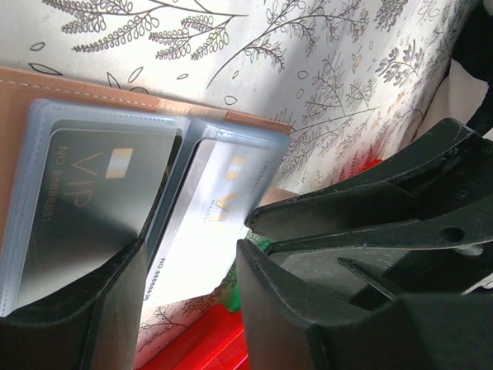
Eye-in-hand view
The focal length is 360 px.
Q1. Compared with the jaws, is the card holder seen at (2, 89) on the left or the right?
A1. Left.

Q2. Guess how far the card holder seen at (2, 89) is from the lens.
A2. 85 mm.

